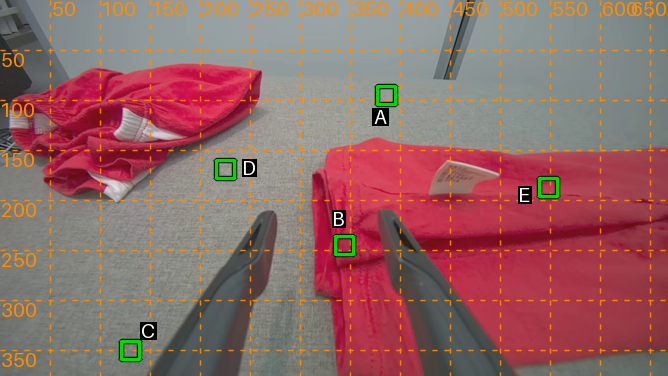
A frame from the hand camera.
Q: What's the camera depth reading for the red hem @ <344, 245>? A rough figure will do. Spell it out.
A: Fourteen centimetres
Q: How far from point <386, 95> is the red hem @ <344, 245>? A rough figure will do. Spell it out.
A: Twenty-four centimetres
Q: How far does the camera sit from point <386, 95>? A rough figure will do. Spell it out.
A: Thirty-two centimetres
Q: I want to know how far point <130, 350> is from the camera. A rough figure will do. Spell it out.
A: Twelve centimetres
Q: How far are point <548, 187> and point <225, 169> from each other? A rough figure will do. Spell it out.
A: Twenty-four centimetres
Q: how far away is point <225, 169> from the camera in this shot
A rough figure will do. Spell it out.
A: Twenty centimetres
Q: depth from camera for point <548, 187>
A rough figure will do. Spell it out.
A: Eighteen centimetres
